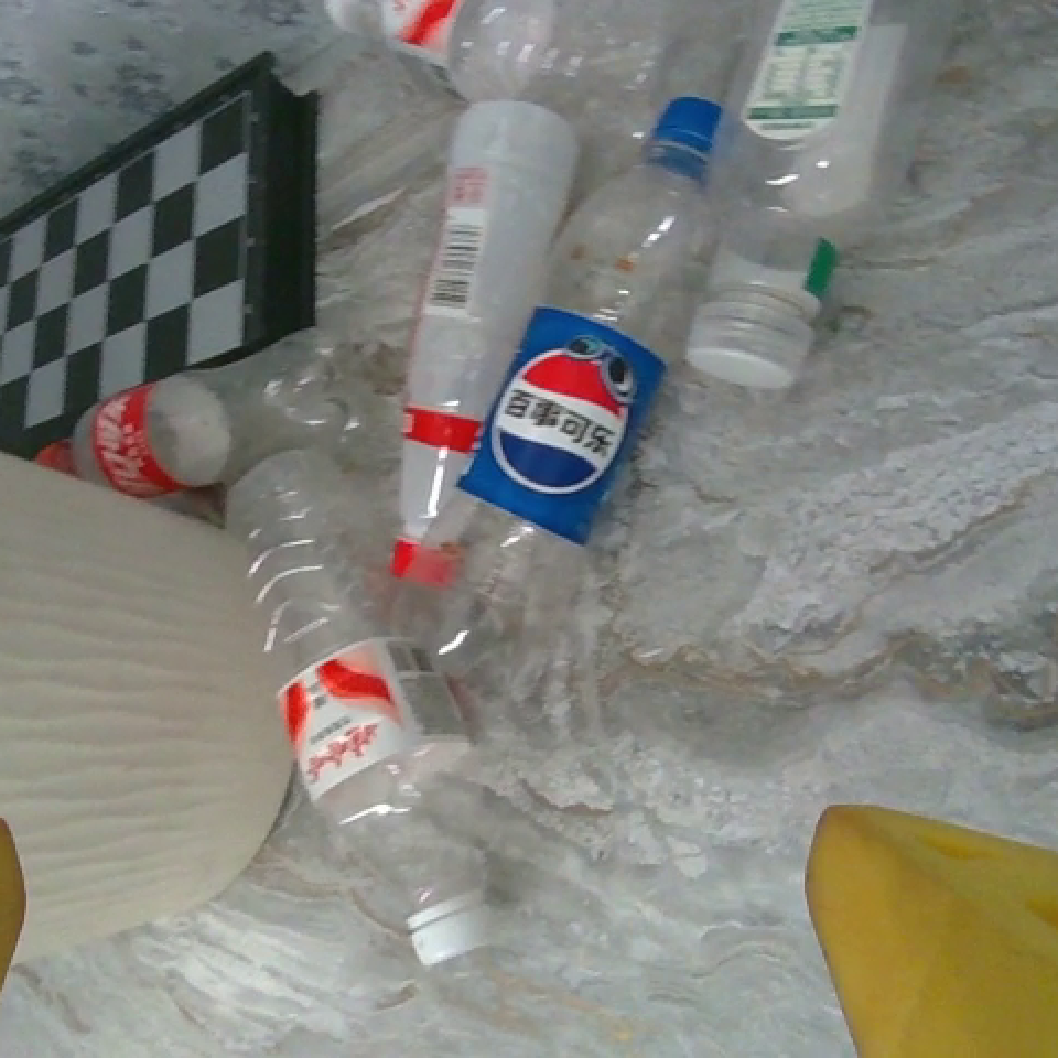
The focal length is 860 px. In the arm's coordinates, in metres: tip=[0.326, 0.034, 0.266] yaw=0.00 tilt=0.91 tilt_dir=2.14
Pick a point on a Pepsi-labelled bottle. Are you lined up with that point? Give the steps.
Pepsi-labelled bottle: at (494, 571)
Where the gripper would land, going straight down: (839, 799)
Error right in the image ≈ -0.127 m
Error up in the image ≈ 0.099 m
Image right, in the arm's axes = (cos(yaw), sin(yaw)) = (cos(0.00), sin(0.00)) = (1.000, 0.000)
Image up, in the arm's axes = (-sin(yaw), cos(yaw)) = (0.000, 1.000)
Move = error right × image right + error up × image up = -0.127 × (1.000, 0.000) + 0.099 × (0.000, 1.000) = (-0.127, 0.099) m
Goal = tip + move = (0.326, 0.034) + (-0.127, 0.099) = (0.199, 0.133) m
Length of the move = √((-0.127)² + 0.099²) = 0.161 m
Lined up (within 0.02 m)? 0.161 ≥ 0.02, so no
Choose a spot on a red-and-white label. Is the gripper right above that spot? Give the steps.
Red-and-white label: at (375, 699)
Where the gripper would land, going straight down: (839, 799)
Error right in the image ≈ -0.152 m
Error up in the image ≈ 0.041 m
Image right, in the arm's axes = (cos(yaw), sin(yaw)) = (cos(0.00), sin(0.00)) = (1.000, 0.000)
Image up, in the arm's axes = (-sin(yaw), cos(yaw)) = (0.000, 1.000)
Move = error right × image right + error up × image up = -0.152 × (1.000, 0.000) + 0.041 × (0.000, 1.000) = (-0.152, 0.041) m
Goal = tip + move = (0.326, 0.034) + (-0.152, 0.041) = (0.174, 0.075) m
Length of the move = √((-0.152)² + 0.041²) = 0.157 m
Lined up (within 0.02 m)? 0.157 ≥ 0.02, so no
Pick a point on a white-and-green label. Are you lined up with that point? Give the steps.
White-and-green label: at (803, 82)
Where the gripper would land, going straight down: (839, 799)
Error right in the image ≈ 0.035 m, ignoring height (the point only appears left of the landing spot because of the viewpoint)
Error up in the image ≈ 0.229 m
Image right, in the arm's axes = (cos(yaw), sin(yaw)) = (cos(0.00), sin(0.00)) = (1.000, 0.000)
Image up, in the arm's axes = (-sin(yaw), cos(yaw)) = (0.000, 1.000)
Move = error right × image right + error up × image up = 0.035 × (1.000, 0.000) + 0.229 × (0.000, 1.000) = (0.035, 0.229) m
Goal = tip + move = (0.326, 0.034) + (0.035, 0.229) = (0.361, 0.263) m
Length of the move = √(0.035² + 0.229²) = 0.232 m
Lined up (within 0.02 m)? 0.232 ≥ 0.02, so no
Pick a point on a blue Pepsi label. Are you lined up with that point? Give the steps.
Blue Pepsi label: at (567, 417)
Where the gripper would land, going straight down: (839, 799)
Error right in the image ≈ -0.063 m
Error up in the image ≈ 0.137 m
Image right, in the arm's axes = (cos(yaw), sin(yaw)) = (cos(0.00), sin(0.00)) = (1.000, 0.000)
Image up, in the arm's axes = (-sin(yaw), cos(yaw)) = (0.000, 1.000)
Move = error right × image right + error up × image up = -0.063 × (1.000, 0.000) + 0.137 × (0.000, 1.000) = (-0.063, 0.137) m
Goal = tip + move = (0.326, 0.034) + (-0.063, 0.137) = (0.263, 0.171) m
Length of the move = √((-0.063)² + 0.137²) = 0.151 m
Lined up (within 0.02 m)? 0.151 ≥ 0.02, so no
